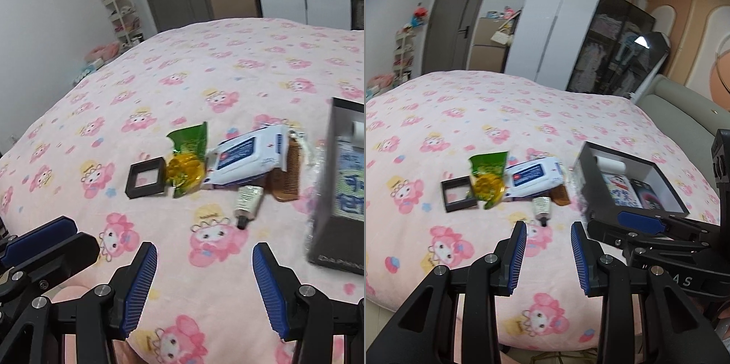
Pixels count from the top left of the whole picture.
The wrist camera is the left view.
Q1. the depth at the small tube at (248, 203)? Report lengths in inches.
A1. About 12.5 in.

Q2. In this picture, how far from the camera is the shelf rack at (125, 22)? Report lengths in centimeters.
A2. About 189.1 cm.

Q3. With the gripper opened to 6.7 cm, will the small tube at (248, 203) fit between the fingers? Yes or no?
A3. Yes.

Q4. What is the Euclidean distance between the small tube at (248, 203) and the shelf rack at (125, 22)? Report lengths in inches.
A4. About 103.0 in.

